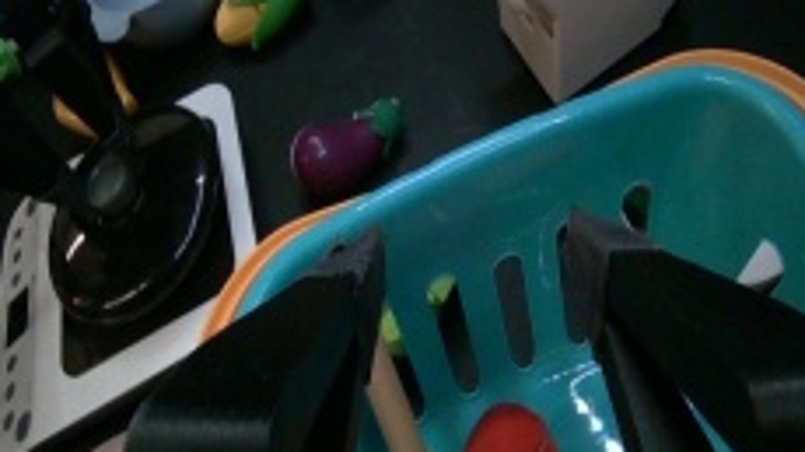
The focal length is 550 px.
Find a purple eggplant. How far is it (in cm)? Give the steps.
Location: (334, 159)
Endpoints: (297, 169), (396, 135)
Size in the image = √((396 - 297)² + (169 - 135)²) = 105 px
True size ≈ 7.2 cm
Depth = focal length · true size / size in the image = 550 · 7.2 / 105 = 37.7 cm
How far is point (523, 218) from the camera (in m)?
0.26
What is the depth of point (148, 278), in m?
0.35
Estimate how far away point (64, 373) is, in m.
0.35
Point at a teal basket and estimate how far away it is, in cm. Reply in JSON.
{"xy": [677, 138], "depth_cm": 25.0}
